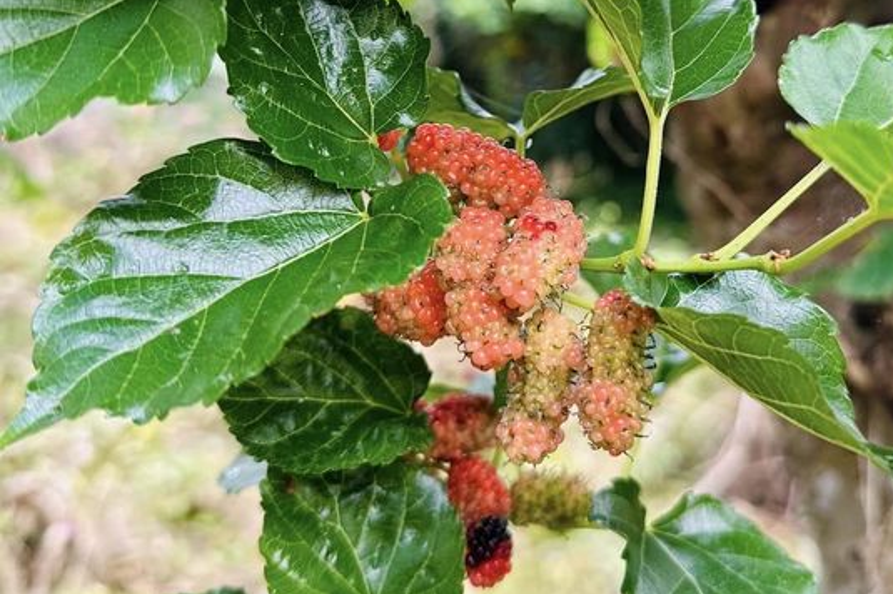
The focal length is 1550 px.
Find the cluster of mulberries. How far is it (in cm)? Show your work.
Location: (486, 251)
Edges: (476, 366), (496, 142)
Span in pixels = sqrt((496 - 476)^2 + (366 - 142)^2) = 225 px
True span ≈ 3.2 cm
Depth = focal length * true span / span in pixels = 1550 * 3.2 / 225 = 22.0 cm
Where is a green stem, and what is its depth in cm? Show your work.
Location: (650, 184)
Edges: (638, 257), (661, 112)
Span in pixels = sqrt((661 - 638)^2 + (257 - 112)^2) = 147 px
True span ≈ 2.3 cm
Depth = focal length * true span / span in pixels = 1550 * 2.3 / 147 = 24.3 cm
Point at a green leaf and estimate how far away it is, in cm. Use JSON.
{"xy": [768, 351], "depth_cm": 20.8}
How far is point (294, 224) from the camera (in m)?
0.22
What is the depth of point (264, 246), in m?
0.21
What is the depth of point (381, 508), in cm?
25.0
